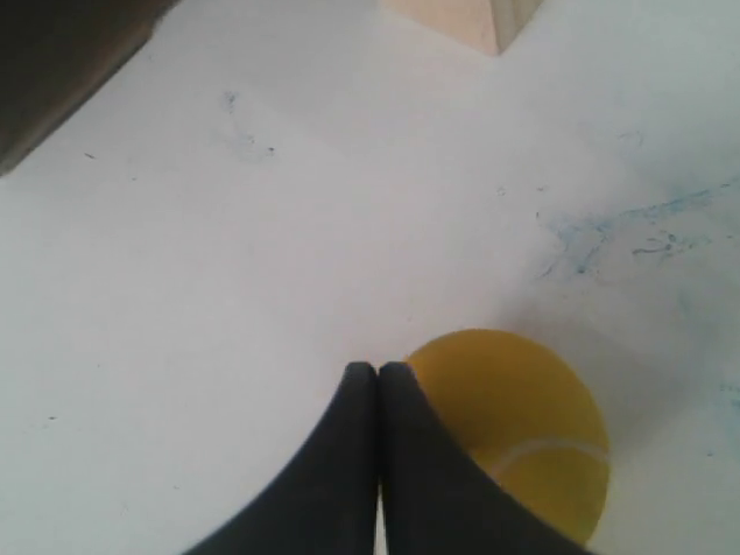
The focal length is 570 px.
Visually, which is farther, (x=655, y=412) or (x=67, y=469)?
(x=67, y=469)

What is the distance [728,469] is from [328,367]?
0.117m

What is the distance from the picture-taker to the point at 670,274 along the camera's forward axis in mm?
174

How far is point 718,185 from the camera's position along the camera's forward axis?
18.0 centimetres

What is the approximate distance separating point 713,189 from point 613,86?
0.162ft

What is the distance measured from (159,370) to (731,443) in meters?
0.181

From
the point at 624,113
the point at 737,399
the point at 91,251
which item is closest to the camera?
the point at 737,399

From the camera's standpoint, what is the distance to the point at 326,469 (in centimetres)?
7.9

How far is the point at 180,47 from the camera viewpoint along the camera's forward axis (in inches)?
10.29

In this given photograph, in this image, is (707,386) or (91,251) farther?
(91,251)

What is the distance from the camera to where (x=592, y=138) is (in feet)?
0.643

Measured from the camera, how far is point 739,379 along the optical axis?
0.159m

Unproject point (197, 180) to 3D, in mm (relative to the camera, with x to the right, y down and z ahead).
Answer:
(-71, -40, 235)

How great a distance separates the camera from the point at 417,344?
18.8 centimetres

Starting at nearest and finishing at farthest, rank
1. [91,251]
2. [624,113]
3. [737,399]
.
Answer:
[737,399] < [624,113] < [91,251]

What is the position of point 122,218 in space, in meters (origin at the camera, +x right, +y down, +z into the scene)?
(-0.102, -0.024, 0.238)

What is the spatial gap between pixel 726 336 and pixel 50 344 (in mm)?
233

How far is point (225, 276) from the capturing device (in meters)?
0.217

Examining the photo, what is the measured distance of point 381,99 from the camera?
0.736 ft

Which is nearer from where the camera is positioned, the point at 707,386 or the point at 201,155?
the point at 707,386

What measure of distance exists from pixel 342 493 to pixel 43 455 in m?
0.183

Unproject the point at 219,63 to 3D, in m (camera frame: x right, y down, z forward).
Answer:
(-0.067, -0.095, 0.252)

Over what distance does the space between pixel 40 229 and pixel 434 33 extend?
0.607 ft
